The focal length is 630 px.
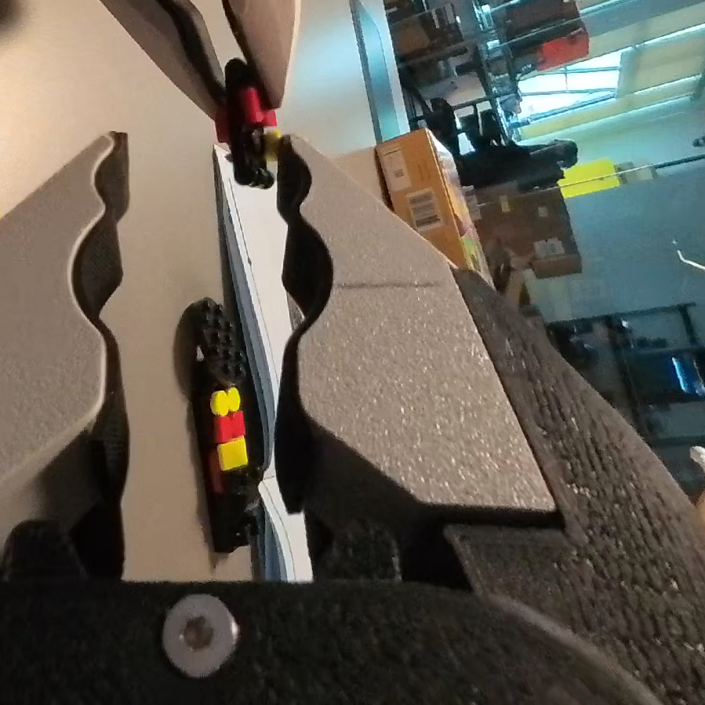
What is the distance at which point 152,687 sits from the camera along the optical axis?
0.172 feet

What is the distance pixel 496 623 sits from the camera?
0.202ft

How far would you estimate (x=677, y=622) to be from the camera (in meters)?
0.069

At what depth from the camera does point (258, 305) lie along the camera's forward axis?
0.812ft

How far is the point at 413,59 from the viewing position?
171.38 inches

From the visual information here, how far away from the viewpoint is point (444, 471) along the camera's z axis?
0.075 m
